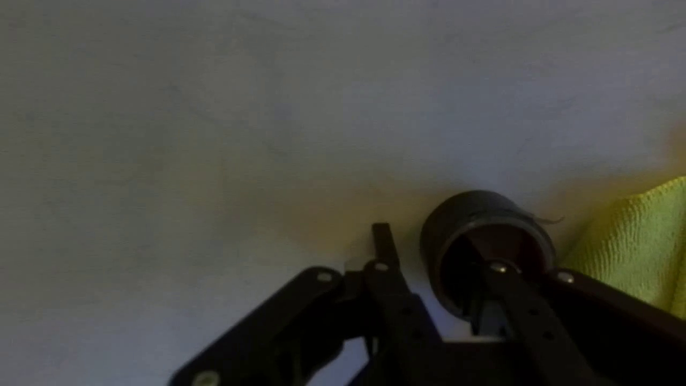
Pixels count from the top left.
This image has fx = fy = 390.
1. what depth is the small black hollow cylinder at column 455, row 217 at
15.1 cm
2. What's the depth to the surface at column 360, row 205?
17.0 cm
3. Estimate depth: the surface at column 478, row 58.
15.2 cm
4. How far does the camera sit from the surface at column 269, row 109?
16.1 cm
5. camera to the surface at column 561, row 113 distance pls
15.6 cm
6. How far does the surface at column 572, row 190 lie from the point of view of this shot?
16.4 cm
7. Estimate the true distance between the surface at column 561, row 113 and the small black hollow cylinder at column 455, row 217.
6.0 cm
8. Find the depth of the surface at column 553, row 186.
16.4 cm
